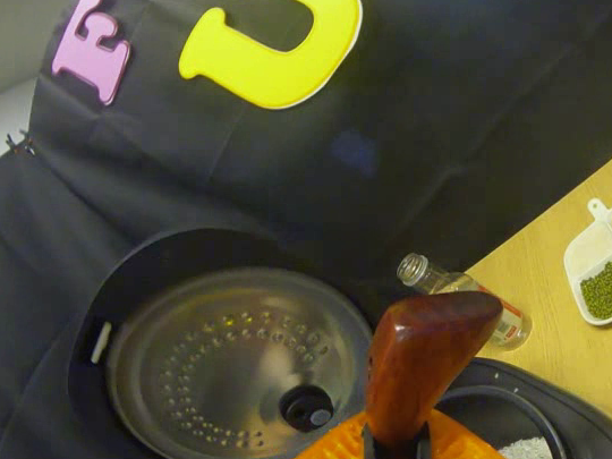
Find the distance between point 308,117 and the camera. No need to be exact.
Roughly 0.60 metres
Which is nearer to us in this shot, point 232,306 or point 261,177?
Point 232,306
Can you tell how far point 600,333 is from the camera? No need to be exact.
Roughly 0.29 metres
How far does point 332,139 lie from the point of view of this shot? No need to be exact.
Roughly 0.61 metres
